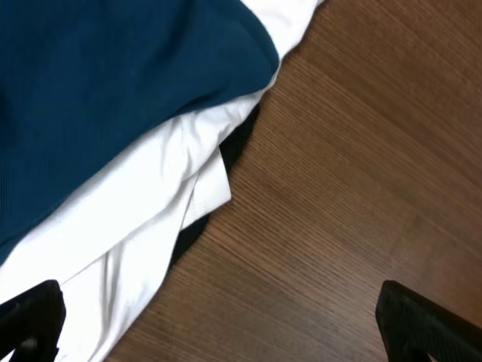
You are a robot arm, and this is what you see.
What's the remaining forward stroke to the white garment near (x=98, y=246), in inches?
Roughly 2.6 in ahead of the tips.
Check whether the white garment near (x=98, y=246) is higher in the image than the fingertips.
Yes.
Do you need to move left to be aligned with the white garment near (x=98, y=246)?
Yes
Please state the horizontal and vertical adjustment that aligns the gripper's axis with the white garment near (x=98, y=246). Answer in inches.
Go 2.5 in left and 1.3 in down.
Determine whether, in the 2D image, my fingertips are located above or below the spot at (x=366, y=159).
In the 2D image, the fingertips are below the spot at (x=366, y=159).
